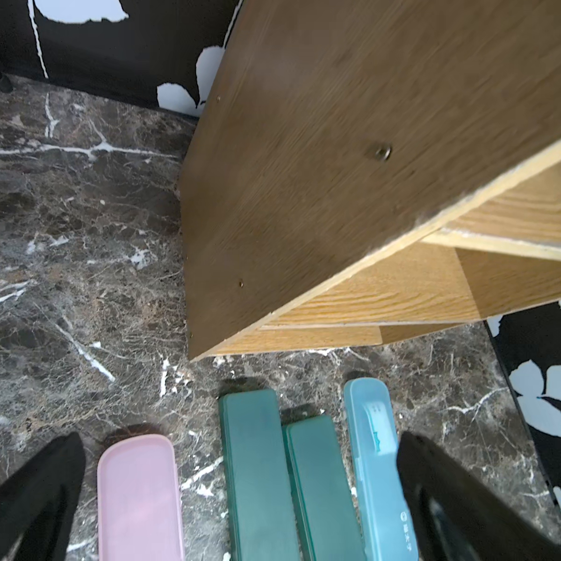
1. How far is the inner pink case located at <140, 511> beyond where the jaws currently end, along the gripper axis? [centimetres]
10.6cm
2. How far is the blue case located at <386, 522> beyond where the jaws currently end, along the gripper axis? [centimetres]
15.4cm
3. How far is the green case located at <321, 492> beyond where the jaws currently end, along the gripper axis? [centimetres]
15.6cm
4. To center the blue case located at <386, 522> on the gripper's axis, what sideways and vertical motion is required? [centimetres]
Right by 17.5cm, down by 34.9cm
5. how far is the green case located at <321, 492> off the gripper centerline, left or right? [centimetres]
Right by 8.7cm
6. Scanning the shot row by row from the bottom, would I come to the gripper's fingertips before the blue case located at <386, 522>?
No
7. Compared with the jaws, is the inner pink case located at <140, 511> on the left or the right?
Left
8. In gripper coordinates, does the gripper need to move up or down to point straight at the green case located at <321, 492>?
Down
